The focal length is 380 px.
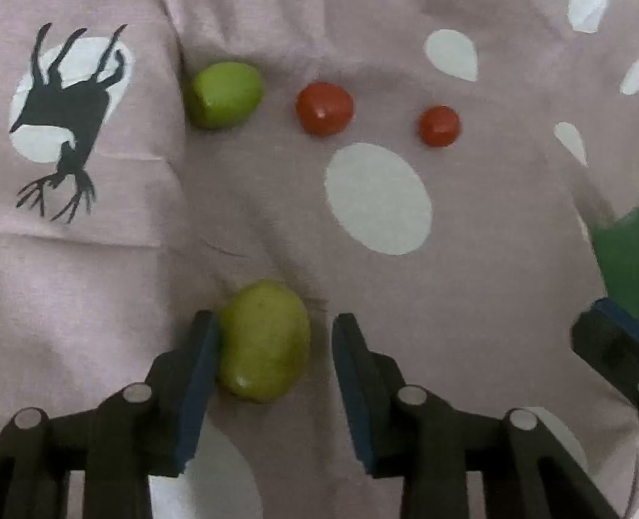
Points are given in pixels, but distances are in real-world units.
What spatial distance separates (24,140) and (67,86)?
34 millimetres

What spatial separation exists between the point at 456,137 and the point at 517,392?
0.167 metres

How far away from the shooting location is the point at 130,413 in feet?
0.226

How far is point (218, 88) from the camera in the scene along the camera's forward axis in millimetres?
157

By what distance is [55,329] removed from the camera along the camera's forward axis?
4.55 inches

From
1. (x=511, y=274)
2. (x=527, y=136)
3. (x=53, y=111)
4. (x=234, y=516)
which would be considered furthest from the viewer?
(x=527, y=136)

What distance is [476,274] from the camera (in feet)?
0.700

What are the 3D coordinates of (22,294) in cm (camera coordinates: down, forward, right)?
(1.7, 11.4, -11.5)

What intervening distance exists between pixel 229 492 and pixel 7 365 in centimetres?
9.7

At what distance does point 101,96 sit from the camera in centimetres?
13.3

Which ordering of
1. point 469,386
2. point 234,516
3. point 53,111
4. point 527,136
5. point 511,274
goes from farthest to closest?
point 527,136
point 511,274
point 469,386
point 53,111
point 234,516

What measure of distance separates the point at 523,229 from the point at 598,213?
0.156 m

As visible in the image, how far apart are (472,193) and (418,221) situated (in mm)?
60

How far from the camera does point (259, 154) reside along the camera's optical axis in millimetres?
183

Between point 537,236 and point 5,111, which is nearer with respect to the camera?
point 5,111

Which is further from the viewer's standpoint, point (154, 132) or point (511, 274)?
point (511, 274)

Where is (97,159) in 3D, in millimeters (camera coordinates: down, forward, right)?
(-40, 130, -90)

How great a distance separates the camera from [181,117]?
14.2 centimetres

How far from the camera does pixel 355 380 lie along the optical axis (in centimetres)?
9.1

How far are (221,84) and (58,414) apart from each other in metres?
0.158

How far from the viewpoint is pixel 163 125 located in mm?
131

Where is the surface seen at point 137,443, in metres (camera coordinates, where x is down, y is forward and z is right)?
(0.038, 0.063, -0.035)

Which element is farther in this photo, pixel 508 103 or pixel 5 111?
pixel 508 103
